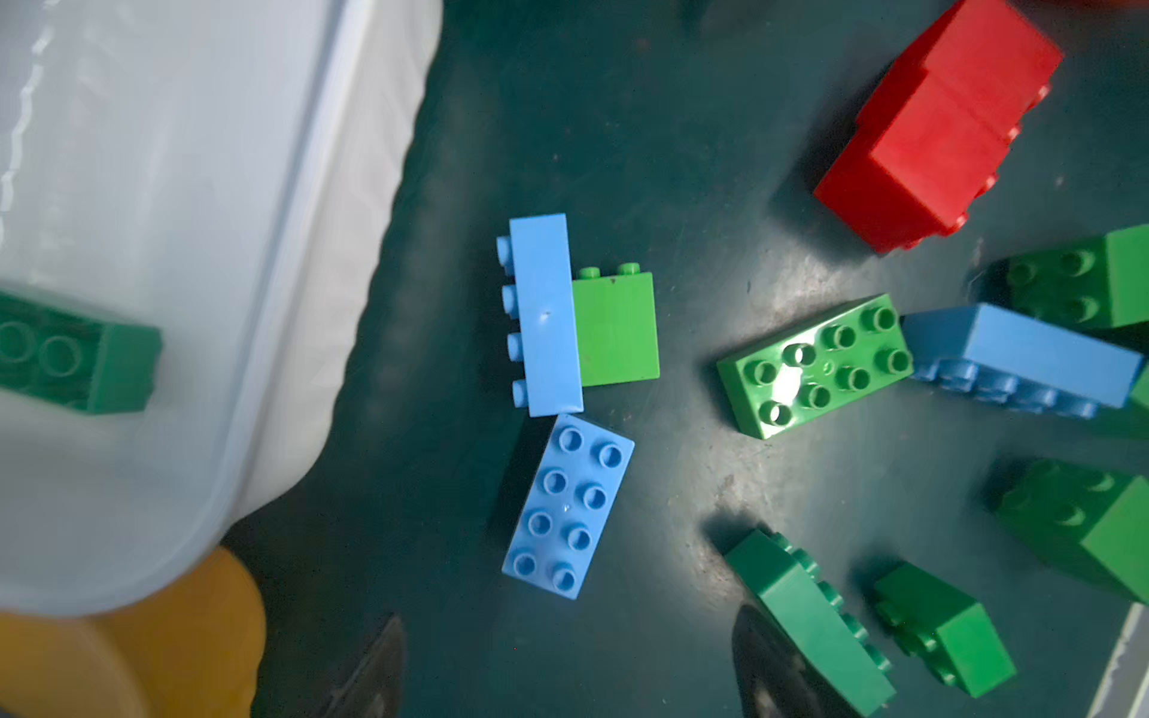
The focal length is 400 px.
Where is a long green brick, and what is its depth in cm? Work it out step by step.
Location: (943, 626)
Opposite edges: (921, 658), (971, 597)
Apparent size = √((971 - 921)² + (658 - 597)²) = 79 px
Physical size ≈ 3.0 cm
Depth = focal length · physical size / apparent size = 400 · 3.0 / 79 = 15.2 cm
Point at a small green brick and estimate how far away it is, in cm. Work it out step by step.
Location: (827, 362)
Opposite edges: (799, 328), (835, 409)
Apparent size = √((835 - 799)² + (409 - 328)²) = 89 px
Physical size ≈ 3.3 cm
Depth = focal length · physical size / apparent size = 400 · 3.3 / 89 = 14.8 cm
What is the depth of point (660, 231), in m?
0.171
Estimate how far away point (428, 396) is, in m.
0.172
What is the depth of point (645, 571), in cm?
18.1
